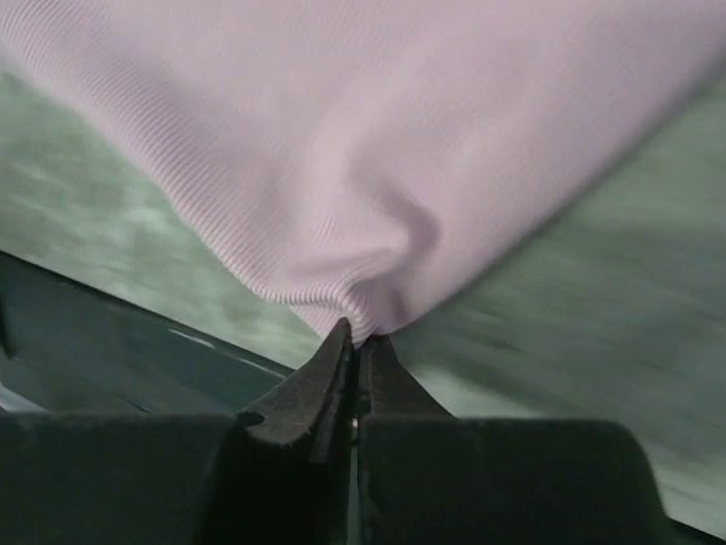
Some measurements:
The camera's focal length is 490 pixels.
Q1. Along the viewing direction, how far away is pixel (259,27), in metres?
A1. 0.121 metres

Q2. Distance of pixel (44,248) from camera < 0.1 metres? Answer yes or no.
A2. no

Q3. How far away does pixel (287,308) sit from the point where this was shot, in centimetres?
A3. 16.7 centimetres

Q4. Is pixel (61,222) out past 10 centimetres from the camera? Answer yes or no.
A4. yes

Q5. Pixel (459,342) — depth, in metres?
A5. 0.139 metres

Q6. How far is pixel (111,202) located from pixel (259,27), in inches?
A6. 4.0 inches

